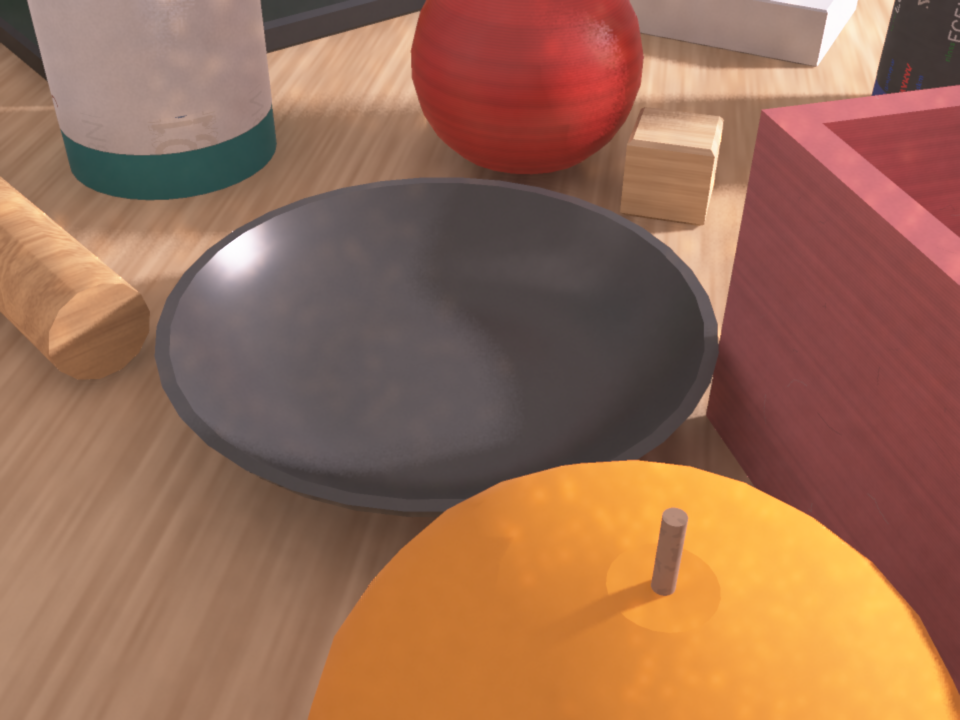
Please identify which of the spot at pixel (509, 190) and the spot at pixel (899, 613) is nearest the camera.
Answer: the spot at pixel (899, 613)
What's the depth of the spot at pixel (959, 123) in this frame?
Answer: about 20.4 centimeters
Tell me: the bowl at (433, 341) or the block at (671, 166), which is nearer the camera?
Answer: the bowl
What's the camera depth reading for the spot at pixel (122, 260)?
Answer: about 29.4 centimeters
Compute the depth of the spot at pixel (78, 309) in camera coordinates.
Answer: about 24.0 centimeters
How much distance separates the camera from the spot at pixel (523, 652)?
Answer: about 10.6 centimeters
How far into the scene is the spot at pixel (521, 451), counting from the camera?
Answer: about 23.0 centimeters
